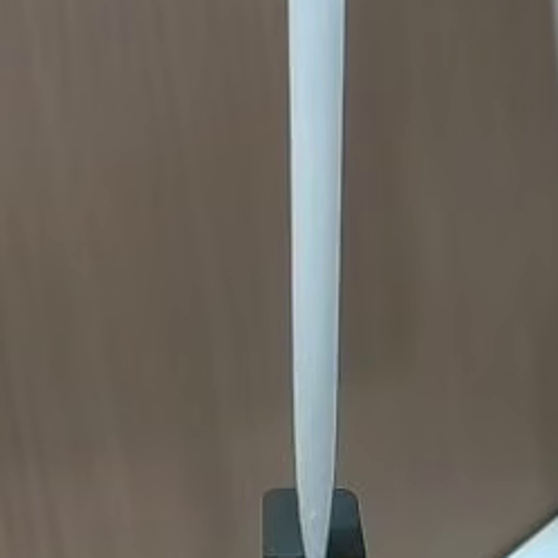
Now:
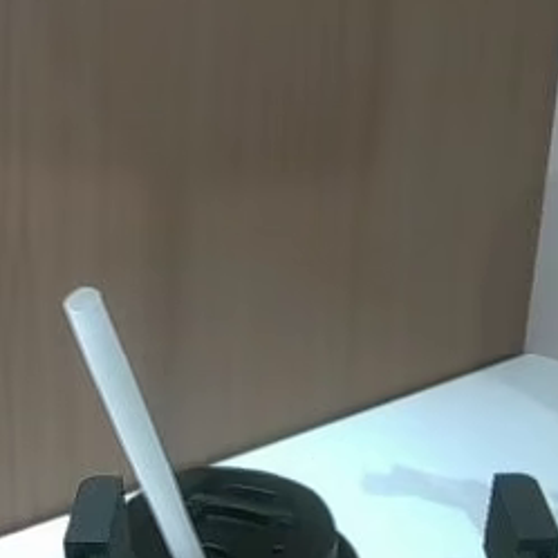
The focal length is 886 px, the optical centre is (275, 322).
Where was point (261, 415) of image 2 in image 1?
out of view
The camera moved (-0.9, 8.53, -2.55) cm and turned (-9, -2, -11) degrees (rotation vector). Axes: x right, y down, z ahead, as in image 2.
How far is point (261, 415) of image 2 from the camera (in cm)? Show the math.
In image 1: out of view, so can't triangulate
Depth ≈ 60.9 cm
